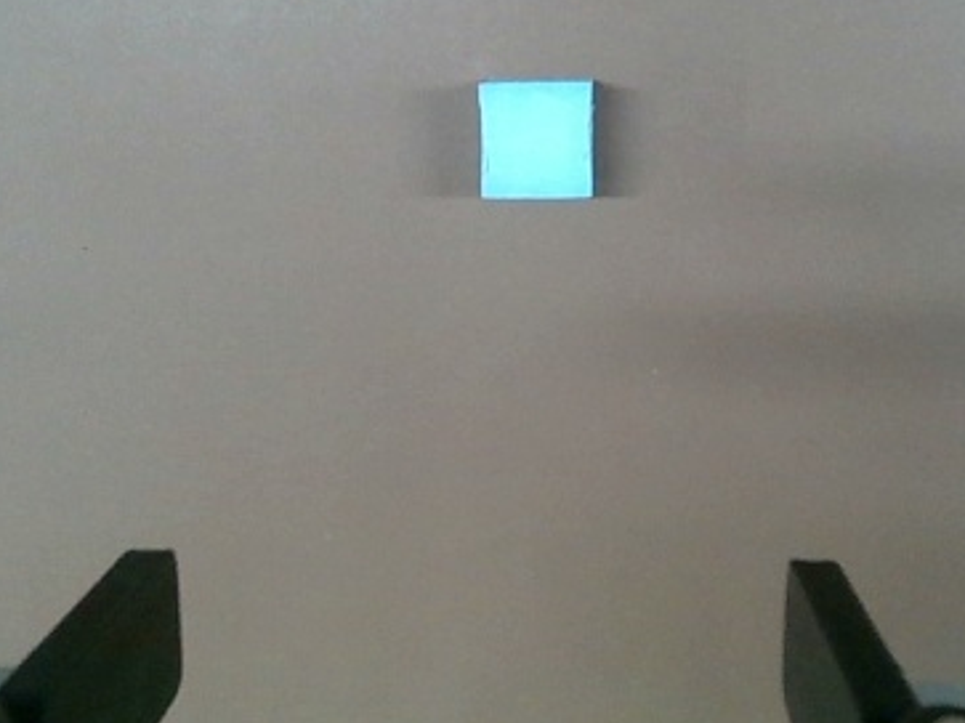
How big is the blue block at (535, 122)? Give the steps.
True span ≈ 6.2 cm
Opposite edges: (535, 81), (535, 198)
Span in pixels = 198 - 81 = 117 px
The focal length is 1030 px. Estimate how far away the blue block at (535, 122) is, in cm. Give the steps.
Depth = focal length · true span / span in pixels = 1030 · 6.2 / 117 = 54.6 cm
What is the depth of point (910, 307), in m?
0.618
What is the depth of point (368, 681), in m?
0.671
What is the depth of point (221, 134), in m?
0.611
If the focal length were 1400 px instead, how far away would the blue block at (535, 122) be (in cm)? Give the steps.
Depth = focal length · true span / span in pixels = 1400 · 6.2 / 117 = 74.2 cm
